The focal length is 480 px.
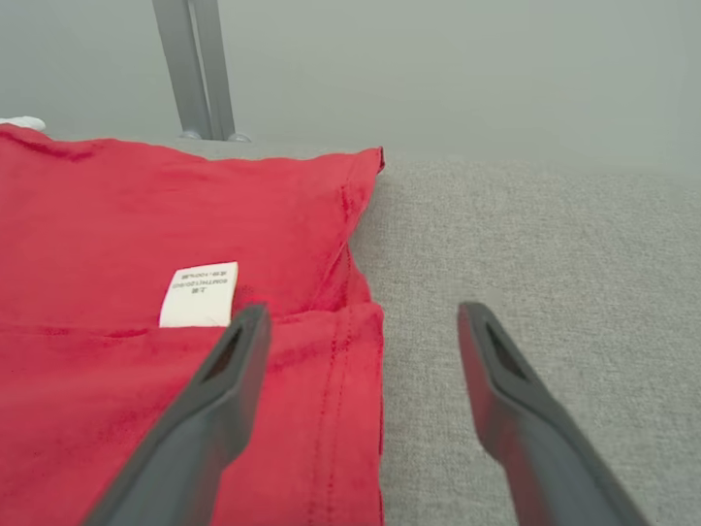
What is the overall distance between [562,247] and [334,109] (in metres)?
0.444

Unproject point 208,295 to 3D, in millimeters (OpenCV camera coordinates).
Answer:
(-56, 13, 190)

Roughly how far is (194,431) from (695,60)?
0.688m

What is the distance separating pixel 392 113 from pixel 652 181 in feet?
1.172

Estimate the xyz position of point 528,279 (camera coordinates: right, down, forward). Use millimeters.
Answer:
(89, 9, 237)

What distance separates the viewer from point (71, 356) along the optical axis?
17.4 centimetres

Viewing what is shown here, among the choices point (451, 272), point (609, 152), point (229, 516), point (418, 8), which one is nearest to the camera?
point (229, 516)

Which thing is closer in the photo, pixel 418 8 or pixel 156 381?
pixel 156 381

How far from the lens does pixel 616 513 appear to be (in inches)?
2.39

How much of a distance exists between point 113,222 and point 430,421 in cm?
18.8

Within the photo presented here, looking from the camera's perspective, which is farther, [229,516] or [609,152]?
[609,152]

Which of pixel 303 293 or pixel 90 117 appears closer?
pixel 303 293

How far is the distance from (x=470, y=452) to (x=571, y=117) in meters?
0.562

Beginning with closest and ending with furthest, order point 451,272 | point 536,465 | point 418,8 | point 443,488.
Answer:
point 536,465 < point 443,488 < point 451,272 < point 418,8

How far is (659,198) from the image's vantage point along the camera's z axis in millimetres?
320

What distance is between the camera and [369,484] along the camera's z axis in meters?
0.130

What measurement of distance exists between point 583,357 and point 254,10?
0.546 meters

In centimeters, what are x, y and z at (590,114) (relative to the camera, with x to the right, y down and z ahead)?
(30.2, -18.6, 60.2)

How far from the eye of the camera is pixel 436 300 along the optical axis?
0.222 metres

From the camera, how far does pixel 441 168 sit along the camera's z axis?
0.346 metres

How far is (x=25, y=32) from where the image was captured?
615mm

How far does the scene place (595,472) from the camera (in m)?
0.066

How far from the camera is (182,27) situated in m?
0.594
